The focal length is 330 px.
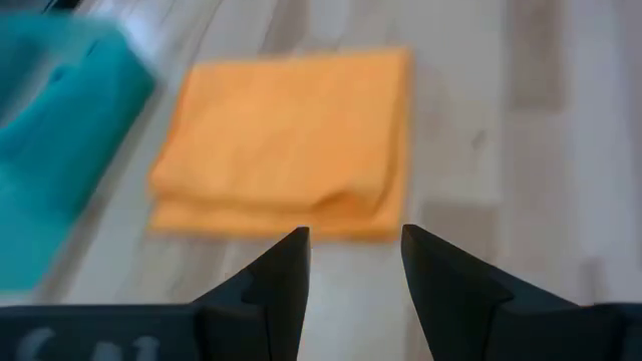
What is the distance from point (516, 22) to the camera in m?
0.26

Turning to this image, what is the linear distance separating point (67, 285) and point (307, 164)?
22.3 cm

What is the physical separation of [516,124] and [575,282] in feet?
0.35

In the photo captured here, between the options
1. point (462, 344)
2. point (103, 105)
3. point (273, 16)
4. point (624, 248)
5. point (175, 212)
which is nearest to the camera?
point (462, 344)

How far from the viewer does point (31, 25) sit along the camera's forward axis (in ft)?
1.11

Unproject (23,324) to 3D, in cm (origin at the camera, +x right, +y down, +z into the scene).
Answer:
(-3.3, 1.5, 3.5)

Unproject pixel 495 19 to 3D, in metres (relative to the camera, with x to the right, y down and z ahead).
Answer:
(0.141, -0.135, 0.265)

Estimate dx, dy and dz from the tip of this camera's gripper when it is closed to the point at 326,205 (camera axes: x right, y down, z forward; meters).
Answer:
(-0.008, -0.005, 0.111)

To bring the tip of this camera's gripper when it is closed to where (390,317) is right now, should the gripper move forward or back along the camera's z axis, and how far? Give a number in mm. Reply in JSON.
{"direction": "forward", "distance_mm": 85}

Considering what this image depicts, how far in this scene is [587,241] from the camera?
18.4 centimetres

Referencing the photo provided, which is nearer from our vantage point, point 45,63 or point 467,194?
point 467,194

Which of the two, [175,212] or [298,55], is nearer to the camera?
[175,212]

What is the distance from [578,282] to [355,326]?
0.13 metres

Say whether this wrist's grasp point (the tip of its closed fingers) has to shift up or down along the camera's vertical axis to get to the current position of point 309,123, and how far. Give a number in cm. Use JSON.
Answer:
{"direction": "up", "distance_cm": 6.6}

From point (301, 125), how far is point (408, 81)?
0.302 ft

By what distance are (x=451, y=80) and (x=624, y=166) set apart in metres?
0.12

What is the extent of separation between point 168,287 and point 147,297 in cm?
1.7

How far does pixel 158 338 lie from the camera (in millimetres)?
36

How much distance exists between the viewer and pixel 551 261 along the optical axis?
0.606ft

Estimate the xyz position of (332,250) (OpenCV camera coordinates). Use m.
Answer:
(0.006, 0.045, 0.220)

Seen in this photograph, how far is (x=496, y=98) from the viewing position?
0.23 metres

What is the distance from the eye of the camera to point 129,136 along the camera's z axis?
1.040 ft

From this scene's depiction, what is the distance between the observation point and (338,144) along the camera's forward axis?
23.6 centimetres

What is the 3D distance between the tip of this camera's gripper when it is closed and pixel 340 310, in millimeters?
111

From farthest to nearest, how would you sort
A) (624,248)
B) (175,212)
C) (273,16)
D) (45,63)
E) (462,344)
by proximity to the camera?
(45,63) > (273,16) > (175,212) > (624,248) > (462,344)

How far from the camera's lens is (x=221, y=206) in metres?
0.24

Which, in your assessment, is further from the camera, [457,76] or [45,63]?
[45,63]
